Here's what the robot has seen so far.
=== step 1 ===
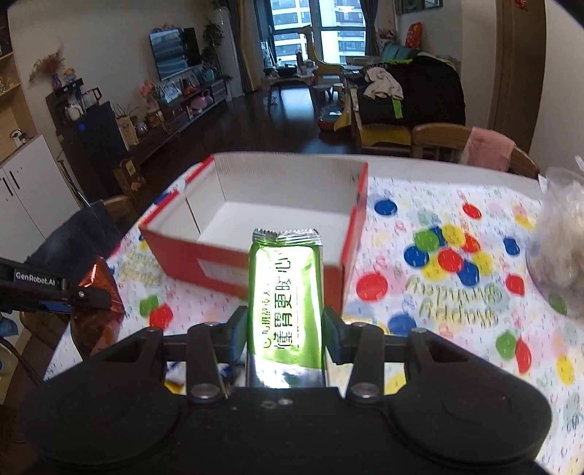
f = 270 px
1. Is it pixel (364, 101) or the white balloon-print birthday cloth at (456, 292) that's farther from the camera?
pixel (364, 101)
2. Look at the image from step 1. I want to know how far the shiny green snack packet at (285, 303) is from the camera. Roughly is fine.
14 centimeters
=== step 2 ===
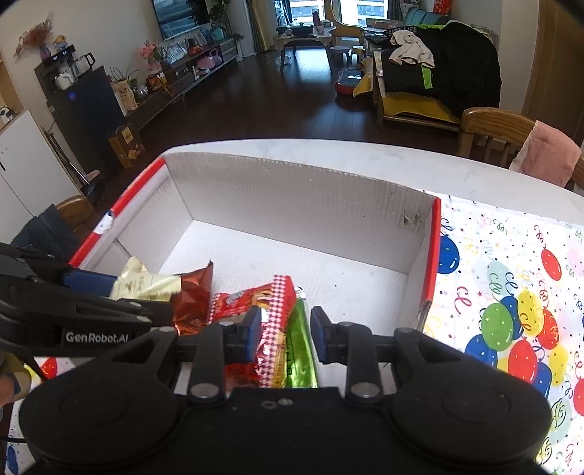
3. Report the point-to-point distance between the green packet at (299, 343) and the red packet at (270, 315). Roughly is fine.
4 centimeters
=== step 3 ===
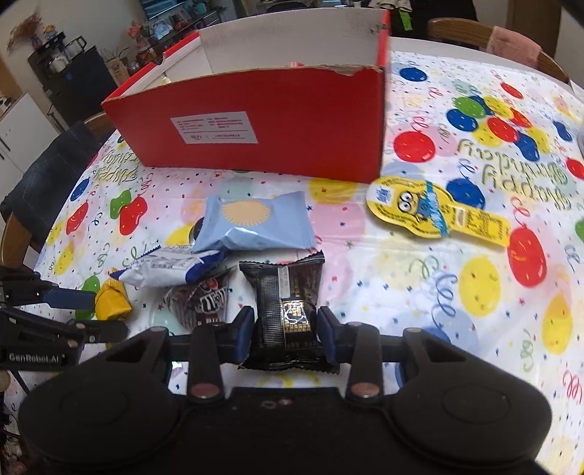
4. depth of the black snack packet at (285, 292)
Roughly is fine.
14 centimeters
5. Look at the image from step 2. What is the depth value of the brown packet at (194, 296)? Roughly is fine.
23 centimeters
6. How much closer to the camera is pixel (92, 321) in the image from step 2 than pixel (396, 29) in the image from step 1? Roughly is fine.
283 centimeters
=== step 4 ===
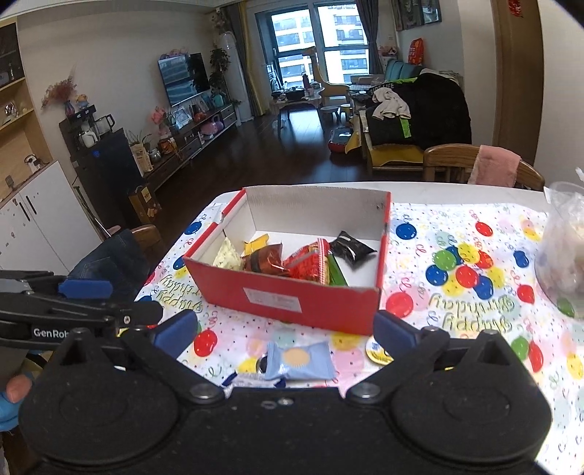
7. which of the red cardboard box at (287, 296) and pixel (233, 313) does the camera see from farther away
pixel (233, 313)
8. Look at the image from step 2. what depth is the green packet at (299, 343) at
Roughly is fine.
21 centimeters
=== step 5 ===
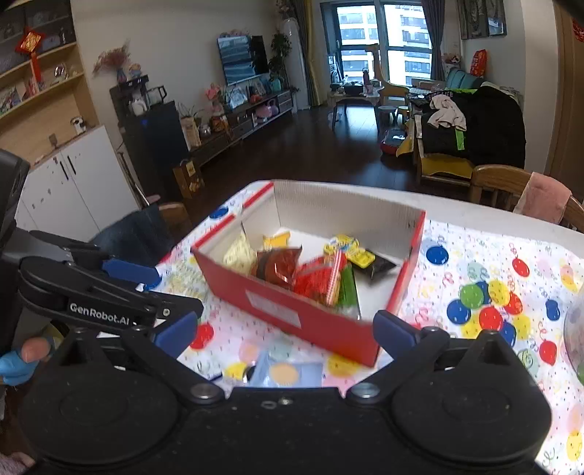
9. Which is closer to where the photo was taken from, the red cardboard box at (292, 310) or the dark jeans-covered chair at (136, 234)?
the red cardboard box
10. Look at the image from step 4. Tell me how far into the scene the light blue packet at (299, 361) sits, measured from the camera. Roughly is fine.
32 centimeters
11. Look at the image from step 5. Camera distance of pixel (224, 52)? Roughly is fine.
282 centimeters
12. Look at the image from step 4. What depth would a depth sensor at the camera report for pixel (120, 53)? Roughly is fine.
200 centimeters
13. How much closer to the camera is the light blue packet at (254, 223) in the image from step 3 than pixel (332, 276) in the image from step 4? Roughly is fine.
23 centimeters
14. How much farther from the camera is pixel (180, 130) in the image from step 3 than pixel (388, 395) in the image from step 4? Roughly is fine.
17 centimeters
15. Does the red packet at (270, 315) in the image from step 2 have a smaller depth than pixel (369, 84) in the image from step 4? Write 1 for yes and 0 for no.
1
